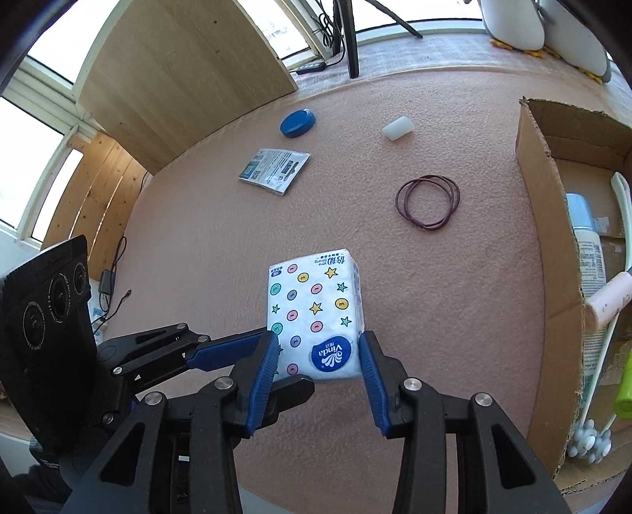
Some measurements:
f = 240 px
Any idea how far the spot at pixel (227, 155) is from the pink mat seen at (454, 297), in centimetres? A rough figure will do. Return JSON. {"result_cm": 40}
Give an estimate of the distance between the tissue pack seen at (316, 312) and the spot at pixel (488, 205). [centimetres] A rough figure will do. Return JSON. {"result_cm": 16}
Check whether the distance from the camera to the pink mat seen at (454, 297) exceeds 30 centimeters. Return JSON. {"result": false}
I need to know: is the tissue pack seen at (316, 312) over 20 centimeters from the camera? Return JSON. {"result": false}
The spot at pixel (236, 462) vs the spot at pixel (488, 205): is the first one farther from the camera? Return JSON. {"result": true}
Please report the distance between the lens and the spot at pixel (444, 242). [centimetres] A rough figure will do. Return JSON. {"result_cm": 17}
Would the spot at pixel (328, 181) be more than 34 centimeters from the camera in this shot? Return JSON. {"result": false}
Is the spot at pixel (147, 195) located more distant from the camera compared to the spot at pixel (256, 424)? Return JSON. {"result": true}
